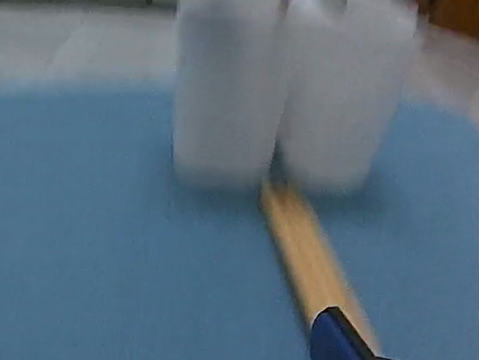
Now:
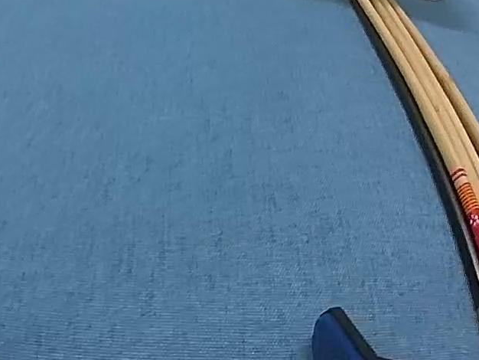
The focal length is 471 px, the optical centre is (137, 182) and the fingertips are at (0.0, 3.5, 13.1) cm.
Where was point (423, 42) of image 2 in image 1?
[333, 256]
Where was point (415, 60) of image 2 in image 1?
[321, 286]
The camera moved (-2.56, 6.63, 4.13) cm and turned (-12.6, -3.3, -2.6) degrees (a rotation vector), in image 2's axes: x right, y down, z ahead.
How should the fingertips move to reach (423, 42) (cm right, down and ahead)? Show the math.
In image 1: (333, 256)
Lens distortion: too large to triangulate
Estimated depth ≈ 20.5 cm
Right of the camera ≈ 15.0 cm
Down from the camera ≈ -7.3 cm
Offset = (right, down, depth) − fingertips = (15.0, -7.3, 20.5) − (0.0, 3.5, 13.1) = (15.0, -10.8, 7.4) cm
Between the fingers? no
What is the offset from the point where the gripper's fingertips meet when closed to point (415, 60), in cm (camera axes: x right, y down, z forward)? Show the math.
In image 1: (321, 286)
Lens distortion: too large to triangulate
Estimated depth ≈ 19.5 cm
Right of the camera ≈ 13.6 cm
Down from the camera ≈ -5.9 cm
Offset = (right, down, depth) − fingertips = (13.6, -5.9, 19.5) − (0.0, 3.5, 13.1) = (13.6, -9.4, 6.4) cm
Between the fingers? no
